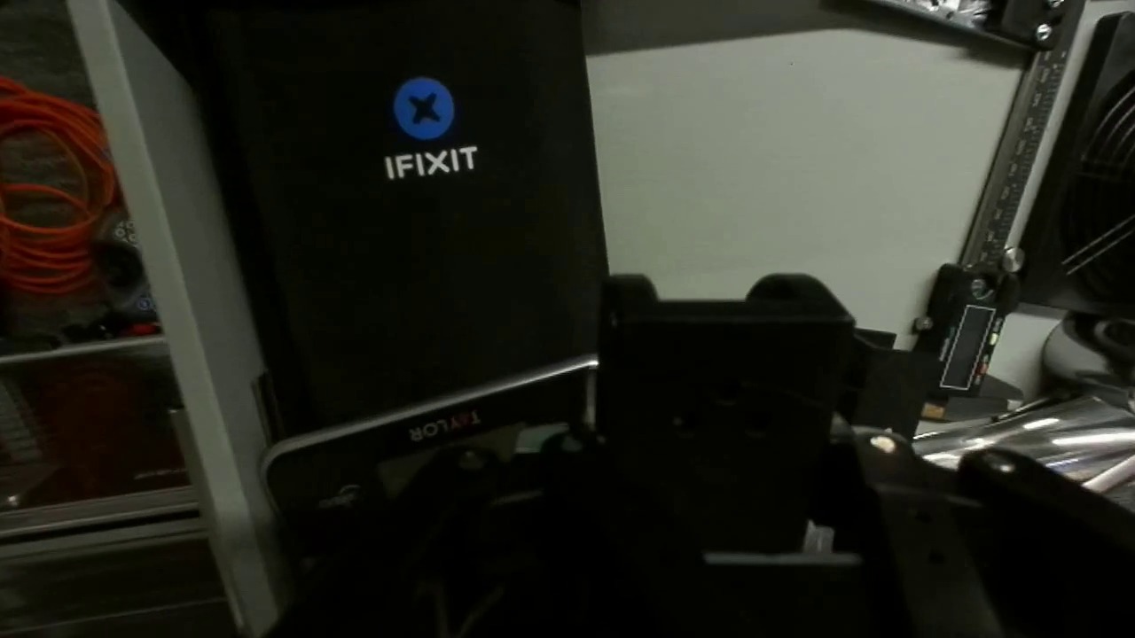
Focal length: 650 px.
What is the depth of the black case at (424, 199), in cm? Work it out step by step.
Actual size ≈ 14.4 cm
Edge pixels: (231, 221), (596, 181)
Apparent size = sqrt((596 - 231)^2 + (221 - 181)^2) = 367 px
Distance = focal length * actual size / apparent size = 650 * 14.4 / 367 = 25.5 cm
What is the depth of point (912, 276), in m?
0.307
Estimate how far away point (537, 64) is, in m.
0.241
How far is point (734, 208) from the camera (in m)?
0.292
